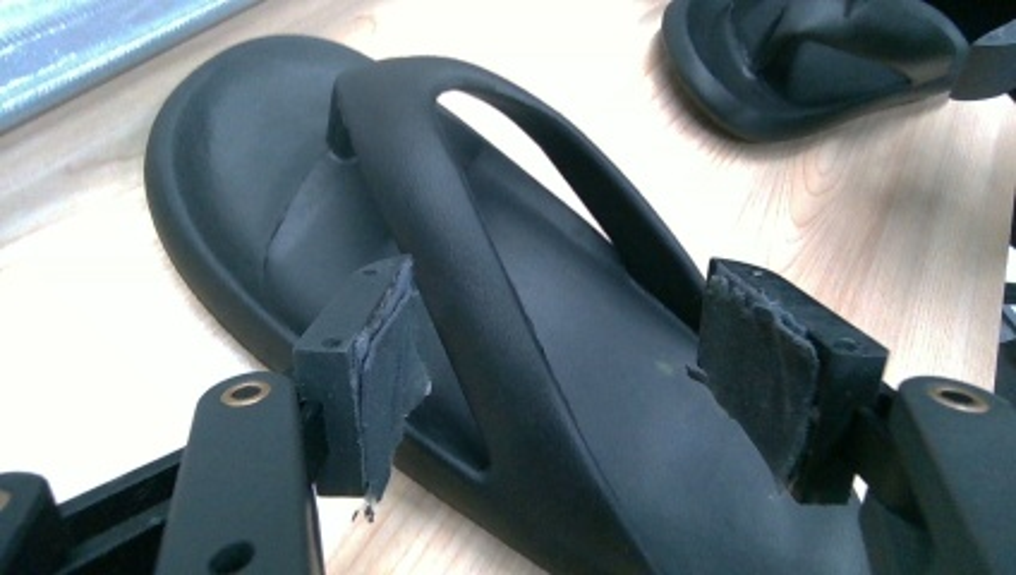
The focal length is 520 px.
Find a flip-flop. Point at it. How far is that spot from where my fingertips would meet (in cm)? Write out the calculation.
Where the fingertips would meet: pixel (554, 296), depth ≈ 11.2 cm
Flip-flop: pixel (583, 449), depth ≈ 13.3 cm
Ahead = object depth − fingertip depth = 13.3 − 11.2 = 2.1 cm
Right of the fingertips ≈ 0.9 cm
Down from the fingertips ≈ 3.9 cm
Distance = √(ahead² + right² + down²) = √(2.1² + 0.9² + 3.9²) = 4.5 cm
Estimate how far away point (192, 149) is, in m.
0.166
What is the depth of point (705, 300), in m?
0.106
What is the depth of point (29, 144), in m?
0.170
